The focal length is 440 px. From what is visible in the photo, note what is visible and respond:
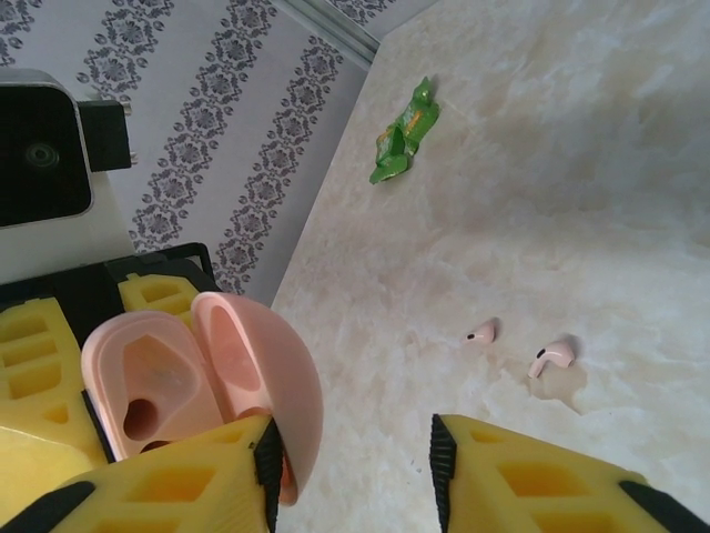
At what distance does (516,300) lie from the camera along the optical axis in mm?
311

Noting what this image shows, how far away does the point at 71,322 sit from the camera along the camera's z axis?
14.2 centimetres

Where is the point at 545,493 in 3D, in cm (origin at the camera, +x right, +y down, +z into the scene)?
(3.1, 3.6, 7.1)

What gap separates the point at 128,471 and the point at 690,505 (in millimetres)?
234

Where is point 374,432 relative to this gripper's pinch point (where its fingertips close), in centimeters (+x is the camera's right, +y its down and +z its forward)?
(1.6, 10.8, 29.3)

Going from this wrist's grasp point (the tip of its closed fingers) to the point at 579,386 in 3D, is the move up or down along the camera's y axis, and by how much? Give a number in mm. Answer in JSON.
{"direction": "down", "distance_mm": 32}

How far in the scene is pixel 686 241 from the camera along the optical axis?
0.761ft

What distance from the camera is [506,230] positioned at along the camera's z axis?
343mm

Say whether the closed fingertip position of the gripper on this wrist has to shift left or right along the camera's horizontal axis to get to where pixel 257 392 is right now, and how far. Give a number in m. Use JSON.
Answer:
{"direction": "left", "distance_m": 0.020}

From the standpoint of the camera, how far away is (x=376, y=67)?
2.337 feet

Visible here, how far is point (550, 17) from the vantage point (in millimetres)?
392

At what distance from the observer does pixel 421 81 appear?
0.560m

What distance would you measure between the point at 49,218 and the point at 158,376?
0.084m

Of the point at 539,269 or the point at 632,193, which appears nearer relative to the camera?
the point at 632,193

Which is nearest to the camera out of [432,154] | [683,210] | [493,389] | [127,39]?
[683,210]

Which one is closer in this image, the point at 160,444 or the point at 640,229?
the point at 160,444

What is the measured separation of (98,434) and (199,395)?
0.021m

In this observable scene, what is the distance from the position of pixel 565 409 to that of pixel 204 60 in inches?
26.83

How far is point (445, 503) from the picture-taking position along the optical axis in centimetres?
8.2

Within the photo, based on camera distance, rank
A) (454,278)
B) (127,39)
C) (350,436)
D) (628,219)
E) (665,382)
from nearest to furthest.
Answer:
(665,382)
(628,219)
(454,278)
(350,436)
(127,39)

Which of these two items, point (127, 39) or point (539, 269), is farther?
point (127, 39)

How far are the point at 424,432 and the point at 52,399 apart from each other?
287mm

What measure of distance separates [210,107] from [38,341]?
650 mm

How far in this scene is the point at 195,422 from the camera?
0.092 metres

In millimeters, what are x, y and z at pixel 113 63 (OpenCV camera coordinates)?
(-345, -296, 616)

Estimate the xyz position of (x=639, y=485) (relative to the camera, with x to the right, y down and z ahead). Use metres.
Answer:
(0.041, 0.031, 0.061)

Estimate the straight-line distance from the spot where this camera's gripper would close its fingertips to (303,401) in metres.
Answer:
0.015
